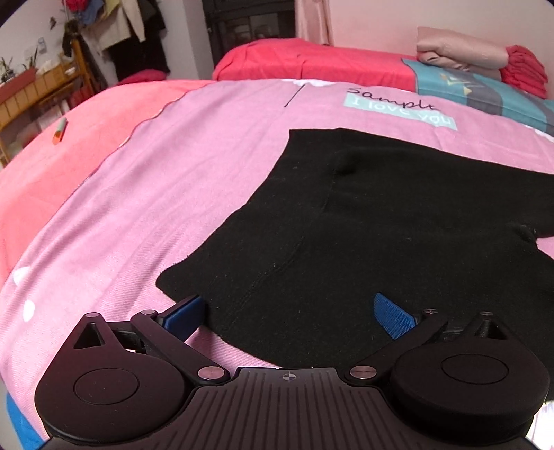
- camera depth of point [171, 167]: 294 mm.
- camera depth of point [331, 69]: 783 mm.
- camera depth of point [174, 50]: 1430 mm.
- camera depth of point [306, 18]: 1118 mm.
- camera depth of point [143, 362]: 61 mm.
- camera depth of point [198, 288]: 161 mm.
